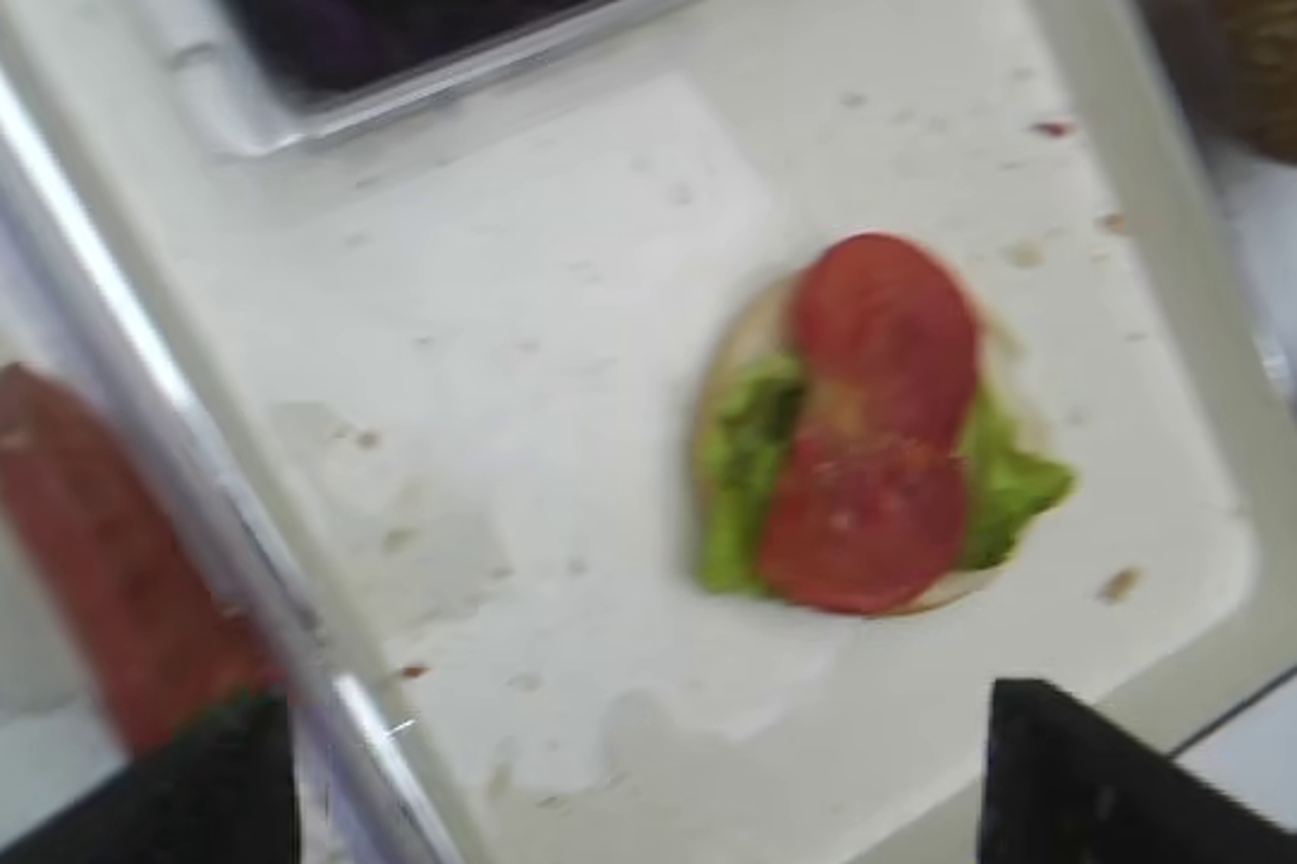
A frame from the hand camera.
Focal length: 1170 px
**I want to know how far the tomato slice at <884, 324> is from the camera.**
Roughly 26.9 cm.

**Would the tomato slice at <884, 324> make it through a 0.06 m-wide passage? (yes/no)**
Yes.

